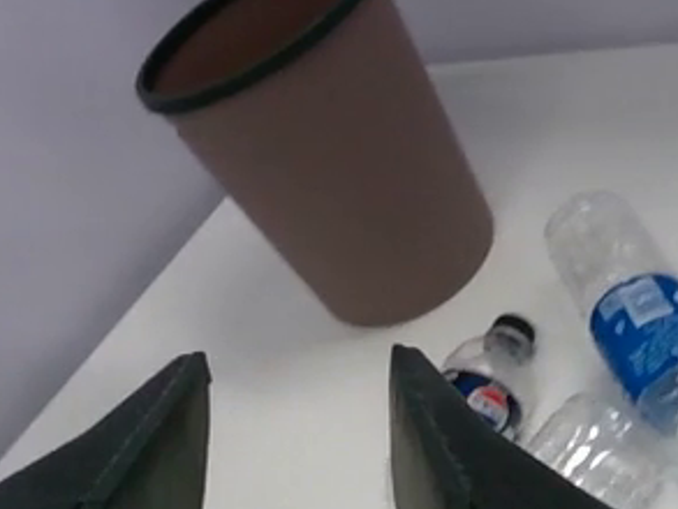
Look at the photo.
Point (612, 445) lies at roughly five hundred twenty-six millimetres from the camera.
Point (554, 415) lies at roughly five hundred sixty-two millimetres from the camera.
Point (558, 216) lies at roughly six hundred four millimetres from the camera.
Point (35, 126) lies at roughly eight hundred eighty-seven millimetres from the camera.
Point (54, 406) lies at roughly eight hundred seventy-four millimetres from the camera.
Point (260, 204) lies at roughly six hundred thirty-eight millimetres from the camera.
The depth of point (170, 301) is nine hundred four millimetres.
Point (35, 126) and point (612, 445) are six hundred twenty-four millimetres apart.
